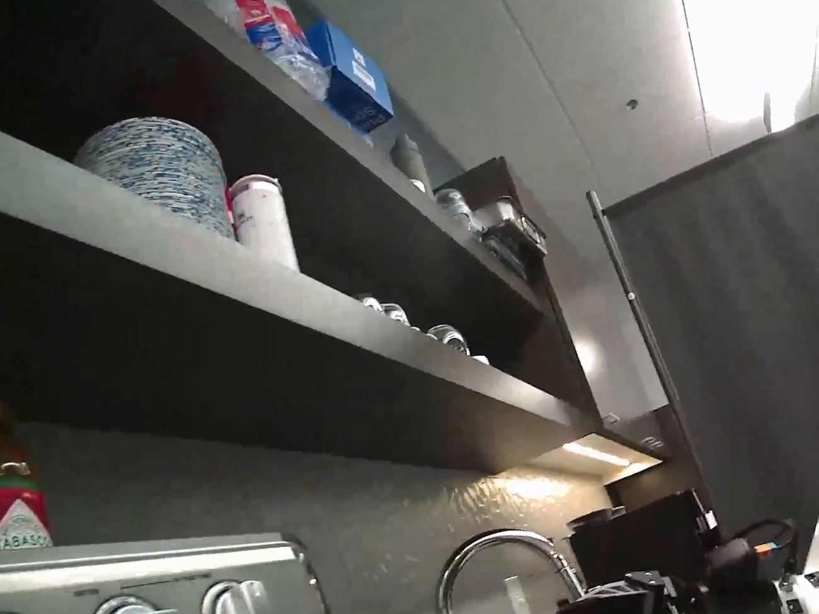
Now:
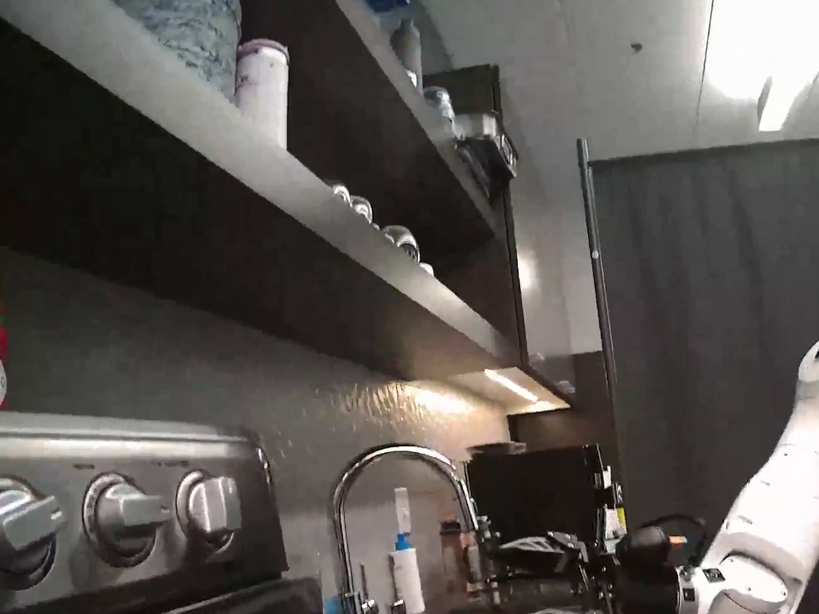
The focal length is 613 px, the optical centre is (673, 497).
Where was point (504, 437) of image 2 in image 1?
[604, 506]
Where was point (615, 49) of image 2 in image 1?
[612, 111]
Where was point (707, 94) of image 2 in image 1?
[712, 126]
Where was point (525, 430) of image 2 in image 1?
[625, 495]
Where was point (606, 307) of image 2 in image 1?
[655, 344]
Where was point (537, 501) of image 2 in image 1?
[641, 558]
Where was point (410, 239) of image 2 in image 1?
[456, 335]
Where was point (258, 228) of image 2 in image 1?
[288, 350]
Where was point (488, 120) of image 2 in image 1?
[504, 206]
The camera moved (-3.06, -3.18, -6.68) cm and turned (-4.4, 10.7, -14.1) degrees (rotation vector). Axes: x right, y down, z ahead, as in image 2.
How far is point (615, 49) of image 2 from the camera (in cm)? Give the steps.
Same point in image 1: (612, 111)
Lens distortion: too large to triangulate
Depth ~ 251.1 cm
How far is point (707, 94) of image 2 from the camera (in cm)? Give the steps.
Same point in image 1: (712, 126)
Lens distortion: too large to triangulate
Depth ~ 292.6 cm
